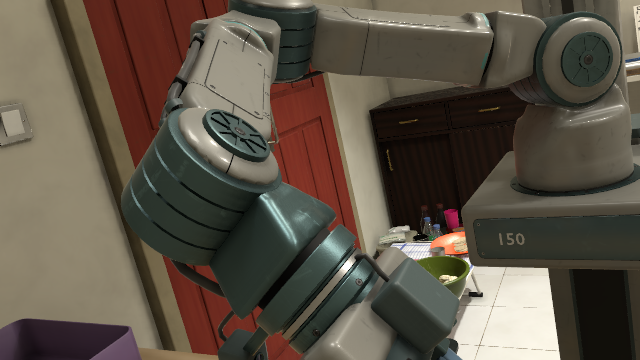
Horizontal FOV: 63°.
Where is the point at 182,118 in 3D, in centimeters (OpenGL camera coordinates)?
(-7.1, 3.2, -26.8)

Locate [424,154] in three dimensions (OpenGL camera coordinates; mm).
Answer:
(590, 144, -2947)

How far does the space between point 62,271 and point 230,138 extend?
1225 millimetres

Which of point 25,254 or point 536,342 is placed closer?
point 25,254

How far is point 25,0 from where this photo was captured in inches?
50.62

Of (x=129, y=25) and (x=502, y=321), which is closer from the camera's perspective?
(x=129, y=25)

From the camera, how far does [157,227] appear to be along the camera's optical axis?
0.266 metres

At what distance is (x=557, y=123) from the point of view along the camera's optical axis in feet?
2.145

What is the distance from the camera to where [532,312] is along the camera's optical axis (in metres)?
2.139

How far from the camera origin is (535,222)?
655 millimetres

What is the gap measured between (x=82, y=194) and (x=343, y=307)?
1.293 m

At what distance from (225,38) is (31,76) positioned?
1.054 metres

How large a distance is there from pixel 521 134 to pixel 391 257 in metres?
0.492

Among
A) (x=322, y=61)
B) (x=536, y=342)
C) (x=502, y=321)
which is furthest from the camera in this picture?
(x=502, y=321)

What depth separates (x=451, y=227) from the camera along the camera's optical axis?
9.173ft

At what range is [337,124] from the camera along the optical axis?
8.729 feet

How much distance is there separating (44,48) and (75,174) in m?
0.326

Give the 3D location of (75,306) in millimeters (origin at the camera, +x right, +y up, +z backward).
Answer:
(-624, -323, -1331)

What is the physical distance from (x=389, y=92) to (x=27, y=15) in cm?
237.9

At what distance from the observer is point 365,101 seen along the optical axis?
9.907ft

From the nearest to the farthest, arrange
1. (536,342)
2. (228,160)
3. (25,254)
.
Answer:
(228,160) → (25,254) → (536,342)

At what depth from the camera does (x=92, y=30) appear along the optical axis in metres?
1.428

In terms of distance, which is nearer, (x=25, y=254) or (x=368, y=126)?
(x=25, y=254)
